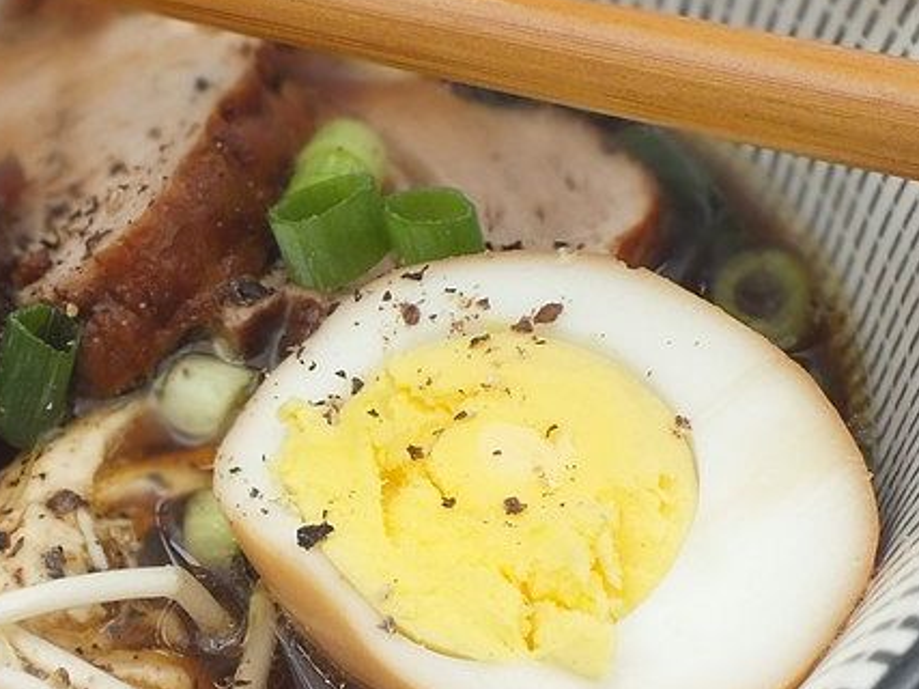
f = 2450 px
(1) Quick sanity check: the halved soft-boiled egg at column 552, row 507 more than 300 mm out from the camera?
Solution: no
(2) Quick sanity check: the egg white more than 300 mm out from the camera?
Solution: no
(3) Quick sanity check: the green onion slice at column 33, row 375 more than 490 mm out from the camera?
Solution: no
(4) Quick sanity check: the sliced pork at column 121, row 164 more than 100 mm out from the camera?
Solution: yes
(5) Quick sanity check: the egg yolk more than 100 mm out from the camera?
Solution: yes
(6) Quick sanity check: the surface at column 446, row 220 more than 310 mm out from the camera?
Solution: no
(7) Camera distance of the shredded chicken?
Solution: approx. 213 mm
